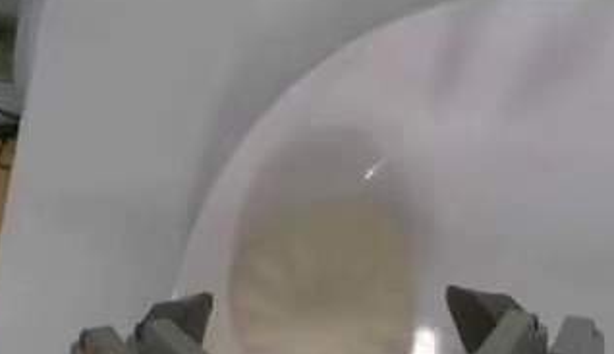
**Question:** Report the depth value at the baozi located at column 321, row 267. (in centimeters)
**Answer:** 28.7 cm

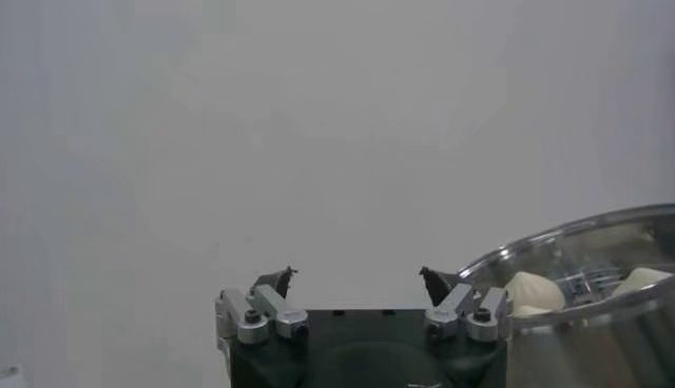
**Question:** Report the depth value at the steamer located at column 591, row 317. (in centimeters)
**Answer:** 26.3 cm

